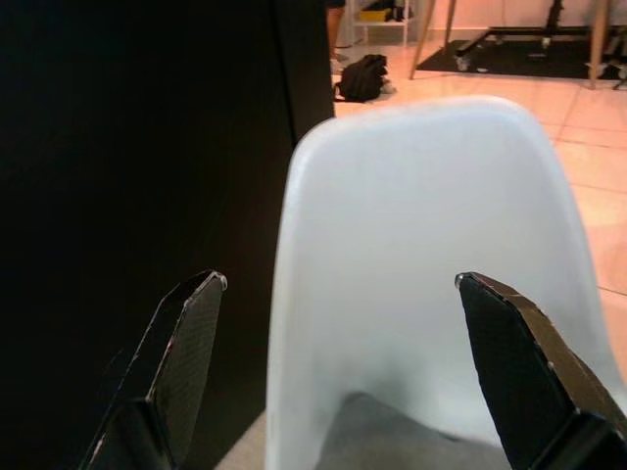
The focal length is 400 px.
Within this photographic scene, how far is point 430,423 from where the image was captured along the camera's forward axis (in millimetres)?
432

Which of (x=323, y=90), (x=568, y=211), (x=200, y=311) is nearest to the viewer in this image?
(x=200, y=311)

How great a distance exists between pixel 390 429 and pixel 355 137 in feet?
0.97

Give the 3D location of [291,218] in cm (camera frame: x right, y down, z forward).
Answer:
(-2.4, -1.5, 39.3)

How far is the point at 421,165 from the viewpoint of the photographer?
1.313ft

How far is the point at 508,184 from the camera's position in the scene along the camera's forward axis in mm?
396

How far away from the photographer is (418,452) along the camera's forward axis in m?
0.38

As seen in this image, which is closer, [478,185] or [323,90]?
[478,185]

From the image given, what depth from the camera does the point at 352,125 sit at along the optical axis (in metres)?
0.39

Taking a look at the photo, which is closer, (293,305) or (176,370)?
(176,370)

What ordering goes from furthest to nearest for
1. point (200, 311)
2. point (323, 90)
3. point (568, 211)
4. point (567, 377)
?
point (323, 90) > point (568, 211) > point (200, 311) > point (567, 377)

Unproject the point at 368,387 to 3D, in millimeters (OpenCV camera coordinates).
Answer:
(61, 174, 455)

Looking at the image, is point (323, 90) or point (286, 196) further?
point (323, 90)

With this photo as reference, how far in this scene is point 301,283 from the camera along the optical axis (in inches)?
16.06

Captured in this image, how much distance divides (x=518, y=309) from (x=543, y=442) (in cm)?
2.4

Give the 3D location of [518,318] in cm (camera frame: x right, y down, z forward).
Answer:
(4.1, 1.7, 8.1)

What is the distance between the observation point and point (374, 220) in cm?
41.3

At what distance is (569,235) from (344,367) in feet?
0.89

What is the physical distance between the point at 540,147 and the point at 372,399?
1.035 ft

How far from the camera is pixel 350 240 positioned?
415mm

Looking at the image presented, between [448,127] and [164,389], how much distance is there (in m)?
0.38

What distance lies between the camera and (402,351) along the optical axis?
17.99 inches
